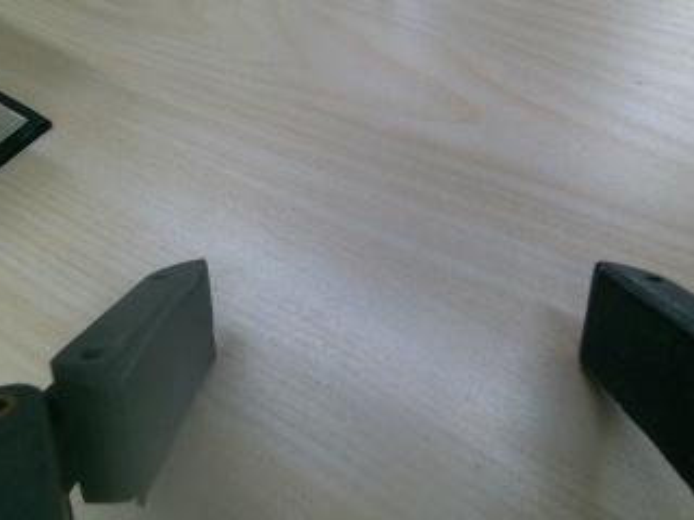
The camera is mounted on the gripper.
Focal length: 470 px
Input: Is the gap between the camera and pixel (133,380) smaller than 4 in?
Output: Yep.
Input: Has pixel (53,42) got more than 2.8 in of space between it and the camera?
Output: Yep.
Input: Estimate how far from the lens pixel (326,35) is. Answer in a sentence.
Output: The distance between the lens and pixel (326,35) is 6.1 in.
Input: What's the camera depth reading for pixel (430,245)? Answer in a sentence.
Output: From the look of it, pixel (430,245) is 4.6 in from the camera.
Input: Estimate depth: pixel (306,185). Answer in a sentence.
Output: In this image, the depth of pixel (306,185) is roughly 5.0 in.
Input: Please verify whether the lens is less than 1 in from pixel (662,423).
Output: Nope.
